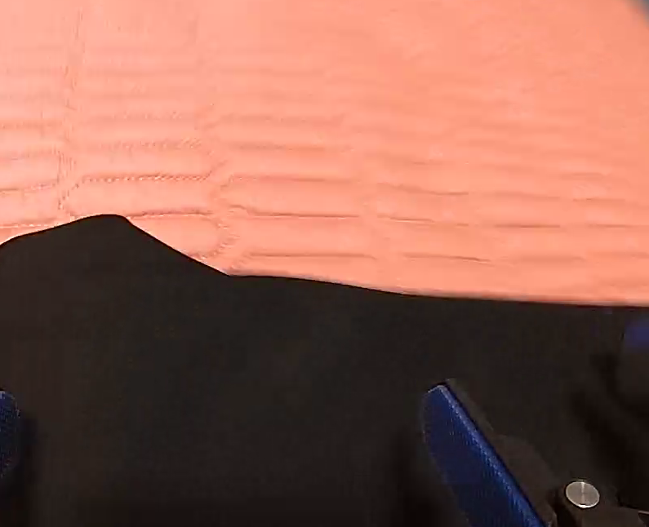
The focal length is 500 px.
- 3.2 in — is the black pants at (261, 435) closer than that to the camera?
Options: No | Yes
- No
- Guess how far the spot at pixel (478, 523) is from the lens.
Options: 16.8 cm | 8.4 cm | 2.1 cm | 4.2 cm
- 8.4 cm
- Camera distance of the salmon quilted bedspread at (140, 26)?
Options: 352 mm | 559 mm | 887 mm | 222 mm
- 222 mm
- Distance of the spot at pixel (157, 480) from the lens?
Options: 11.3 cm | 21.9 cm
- 11.3 cm
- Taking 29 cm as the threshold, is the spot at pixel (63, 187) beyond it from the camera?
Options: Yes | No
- No
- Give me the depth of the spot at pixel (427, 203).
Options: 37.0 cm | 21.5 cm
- 21.5 cm
